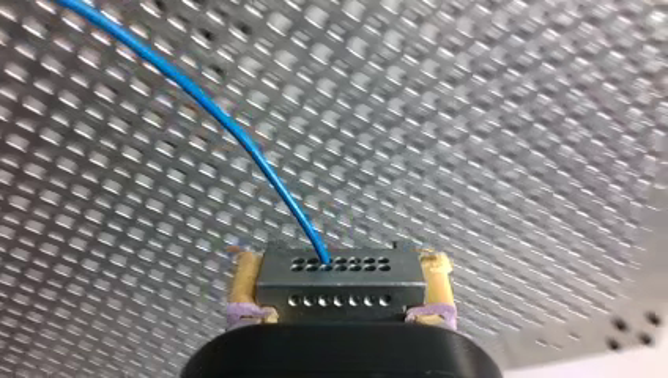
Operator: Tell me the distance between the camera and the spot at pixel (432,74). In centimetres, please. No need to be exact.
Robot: 27 cm.
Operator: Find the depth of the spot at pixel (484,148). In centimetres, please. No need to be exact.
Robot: 30 cm.
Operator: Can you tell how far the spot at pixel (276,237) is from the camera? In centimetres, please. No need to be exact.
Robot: 33 cm.
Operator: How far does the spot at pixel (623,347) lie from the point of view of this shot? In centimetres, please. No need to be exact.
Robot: 44 cm.
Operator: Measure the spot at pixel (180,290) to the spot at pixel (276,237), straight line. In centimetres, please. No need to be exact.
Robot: 9 cm.
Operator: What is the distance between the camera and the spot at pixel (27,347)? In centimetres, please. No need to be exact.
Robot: 37 cm.
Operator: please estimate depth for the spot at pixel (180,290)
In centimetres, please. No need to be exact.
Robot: 35 cm.
